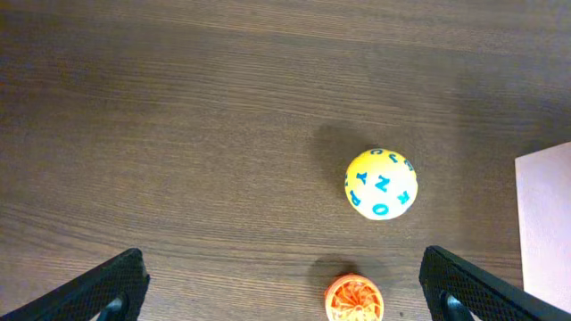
Is the yellow ball narrow enough for a 0.05 m grip? Return JSON.
=> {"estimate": false}
i want the small orange toy at x=353, y=299 where the yellow ball at x=381, y=185 is. how far left/right, up/down and forward/back in camera terms? Answer in m. A rough figure will do. Count right and down and forward as positive. Return JSON.
=> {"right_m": 0.02, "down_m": -0.10, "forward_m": -0.01}
